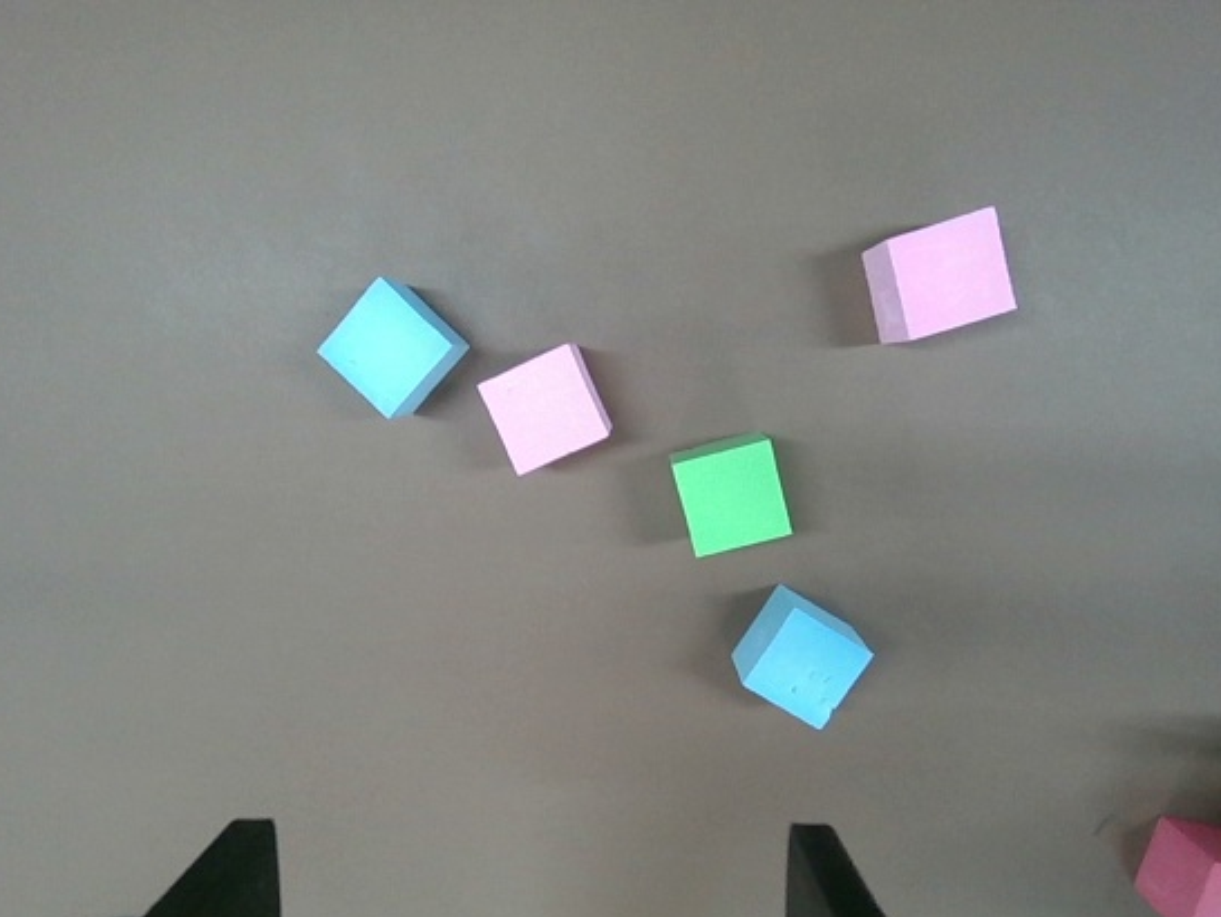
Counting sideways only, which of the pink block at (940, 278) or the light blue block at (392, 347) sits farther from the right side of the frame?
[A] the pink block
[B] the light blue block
B
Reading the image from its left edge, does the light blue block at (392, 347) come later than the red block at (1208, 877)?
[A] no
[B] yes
A
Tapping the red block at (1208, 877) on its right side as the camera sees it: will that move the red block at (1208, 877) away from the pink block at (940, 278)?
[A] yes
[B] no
B
